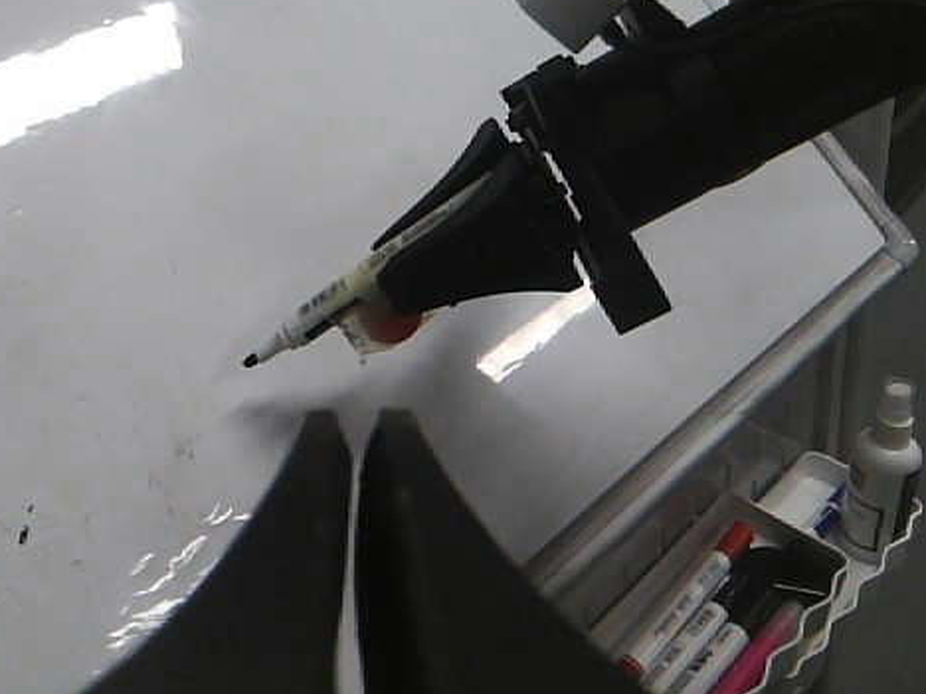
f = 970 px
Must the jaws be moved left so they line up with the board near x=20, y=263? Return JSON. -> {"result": true}
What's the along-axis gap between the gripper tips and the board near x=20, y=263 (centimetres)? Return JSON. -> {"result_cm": 26.0}
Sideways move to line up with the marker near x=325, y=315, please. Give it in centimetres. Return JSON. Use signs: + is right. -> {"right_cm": -0.8}
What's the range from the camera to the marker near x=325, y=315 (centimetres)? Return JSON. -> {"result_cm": 37.2}
